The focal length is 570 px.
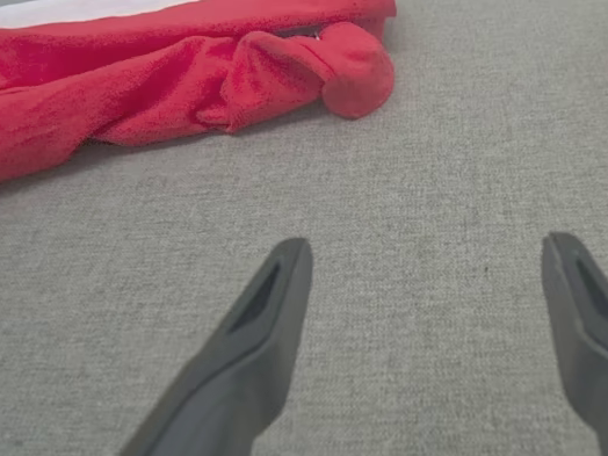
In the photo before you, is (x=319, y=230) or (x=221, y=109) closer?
(x=319, y=230)

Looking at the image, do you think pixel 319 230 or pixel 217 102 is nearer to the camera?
pixel 319 230

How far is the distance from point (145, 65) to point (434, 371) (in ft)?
0.52

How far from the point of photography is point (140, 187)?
0.23 m

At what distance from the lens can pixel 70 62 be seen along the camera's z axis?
0.805ft

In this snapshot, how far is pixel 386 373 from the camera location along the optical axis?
0.15 meters

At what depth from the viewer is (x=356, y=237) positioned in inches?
7.05

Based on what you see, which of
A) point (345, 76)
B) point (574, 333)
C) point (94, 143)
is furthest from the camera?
point (94, 143)

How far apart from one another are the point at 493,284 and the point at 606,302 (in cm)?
7.4

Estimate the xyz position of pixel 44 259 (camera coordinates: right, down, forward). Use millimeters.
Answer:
(-84, 10, 210)

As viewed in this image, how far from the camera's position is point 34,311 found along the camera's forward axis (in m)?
0.20

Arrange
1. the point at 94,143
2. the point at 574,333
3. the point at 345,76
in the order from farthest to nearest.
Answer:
the point at 94,143
the point at 345,76
the point at 574,333

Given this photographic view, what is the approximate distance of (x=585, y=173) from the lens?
17.3cm

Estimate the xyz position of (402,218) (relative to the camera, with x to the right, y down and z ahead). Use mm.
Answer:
(31, -3, 180)

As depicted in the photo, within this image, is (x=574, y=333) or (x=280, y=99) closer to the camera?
(x=574, y=333)

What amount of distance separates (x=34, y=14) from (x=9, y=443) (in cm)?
20.9

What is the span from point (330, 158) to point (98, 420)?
0.11 m

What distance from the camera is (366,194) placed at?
192 millimetres

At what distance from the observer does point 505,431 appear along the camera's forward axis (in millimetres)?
129

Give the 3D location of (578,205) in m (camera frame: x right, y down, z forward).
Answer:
(0.084, -0.007, 0.164)

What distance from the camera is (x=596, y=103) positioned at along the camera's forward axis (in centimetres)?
19.5

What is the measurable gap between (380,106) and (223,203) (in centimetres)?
7.2
